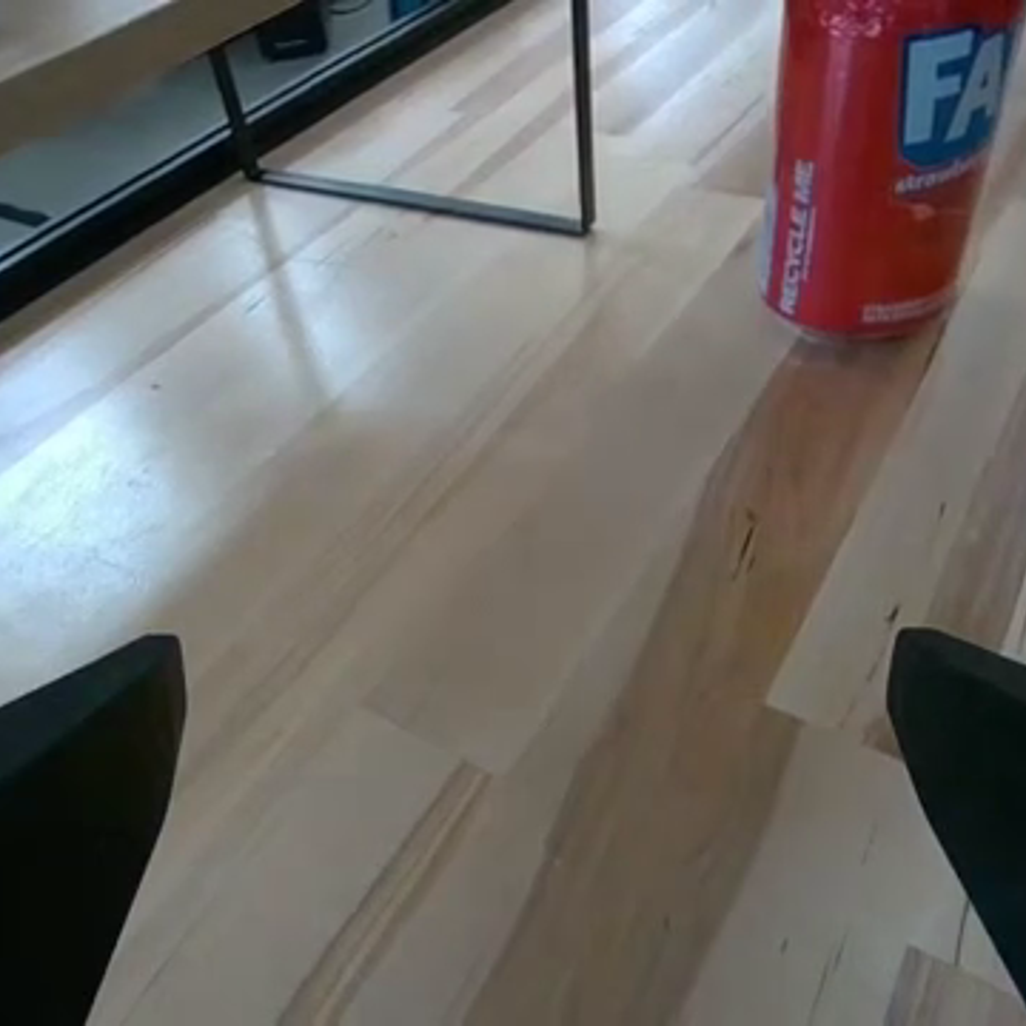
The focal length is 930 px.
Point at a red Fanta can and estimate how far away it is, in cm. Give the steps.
Location: (893, 69)
Edges: (776, 152), (983, 175)
Size in the image = sqrt((983 - 776)^2 + (175 - 152)^2) = 208 px
True size ≈ 6.2 cm
Depth = focal length * true size / size in the image = 930 * 6.2 / 208 = 27.7 cm
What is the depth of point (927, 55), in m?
0.25
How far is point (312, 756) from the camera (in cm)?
22.9
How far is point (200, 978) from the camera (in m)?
0.19
